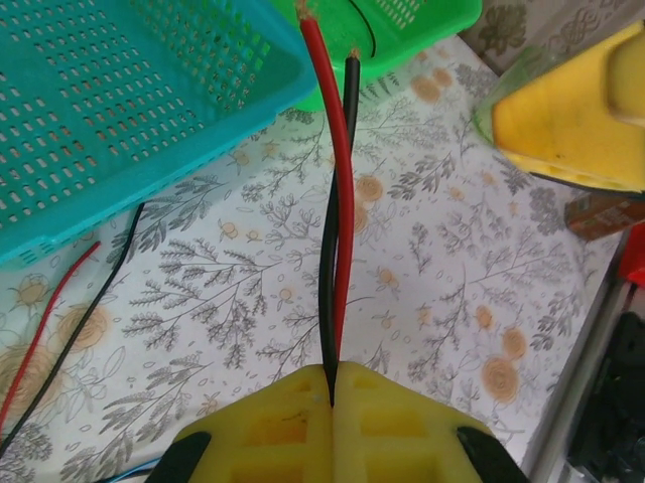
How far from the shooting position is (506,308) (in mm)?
385

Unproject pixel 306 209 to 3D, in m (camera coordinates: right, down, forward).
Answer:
(-0.017, -0.028, 0.345)

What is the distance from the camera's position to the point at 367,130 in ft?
1.339

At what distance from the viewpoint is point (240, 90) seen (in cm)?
31.1

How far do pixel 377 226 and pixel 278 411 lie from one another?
30.2cm

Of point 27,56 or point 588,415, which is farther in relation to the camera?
point 588,415

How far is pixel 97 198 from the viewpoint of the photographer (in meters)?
0.183

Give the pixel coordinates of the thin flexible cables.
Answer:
(343,201)

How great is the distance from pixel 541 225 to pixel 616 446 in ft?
0.742

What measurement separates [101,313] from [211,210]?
10.7 cm

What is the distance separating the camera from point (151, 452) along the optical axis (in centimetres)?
23.9

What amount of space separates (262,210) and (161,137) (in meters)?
0.101

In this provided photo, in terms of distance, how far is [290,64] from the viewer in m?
0.269

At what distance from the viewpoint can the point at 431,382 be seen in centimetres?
32.5

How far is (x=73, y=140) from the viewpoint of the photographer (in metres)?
0.291

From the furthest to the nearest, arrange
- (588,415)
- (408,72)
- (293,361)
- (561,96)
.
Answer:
(408,72), (588,415), (293,361), (561,96)

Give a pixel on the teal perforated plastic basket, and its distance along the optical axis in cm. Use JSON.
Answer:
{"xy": [122, 112], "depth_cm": 31.4}

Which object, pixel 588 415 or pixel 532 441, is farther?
pixel 588 415

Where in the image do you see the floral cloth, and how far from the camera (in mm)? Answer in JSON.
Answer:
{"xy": [454, 262], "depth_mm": 383}

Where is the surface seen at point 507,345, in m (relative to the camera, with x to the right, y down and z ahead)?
(0.171, 0.098, 0.368)
